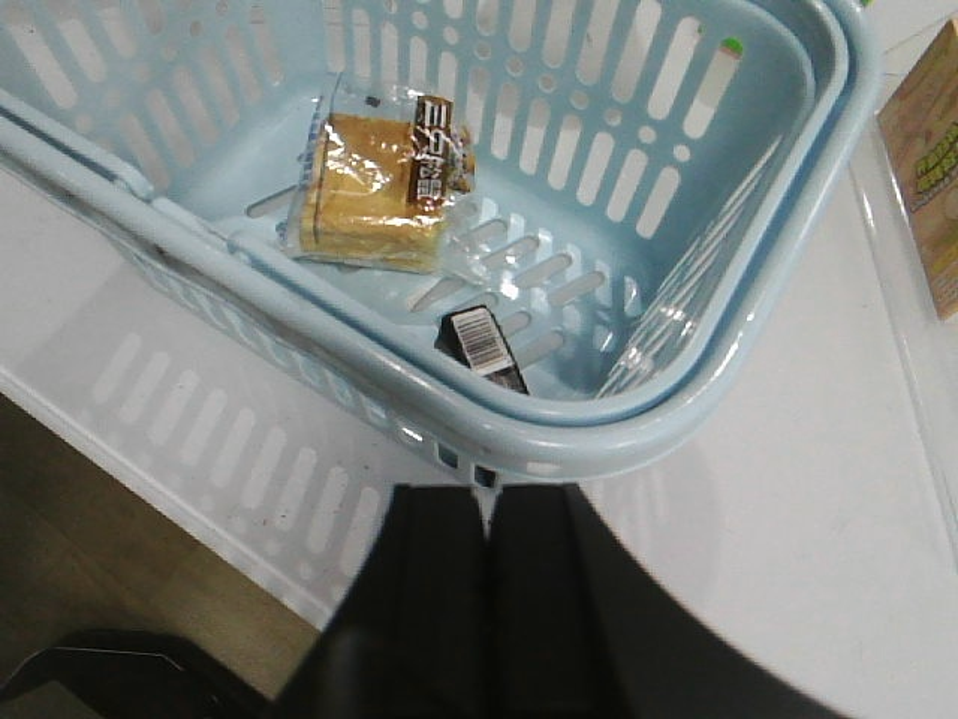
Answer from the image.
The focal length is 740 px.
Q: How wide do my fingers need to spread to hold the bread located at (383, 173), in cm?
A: 8.4cm.
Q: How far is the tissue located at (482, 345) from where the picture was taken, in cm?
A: 34.1cm.
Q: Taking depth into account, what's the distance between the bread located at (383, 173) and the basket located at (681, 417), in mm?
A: 248mm.
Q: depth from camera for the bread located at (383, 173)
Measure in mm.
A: 393mm.
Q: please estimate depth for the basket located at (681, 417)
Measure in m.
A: 0.196m.
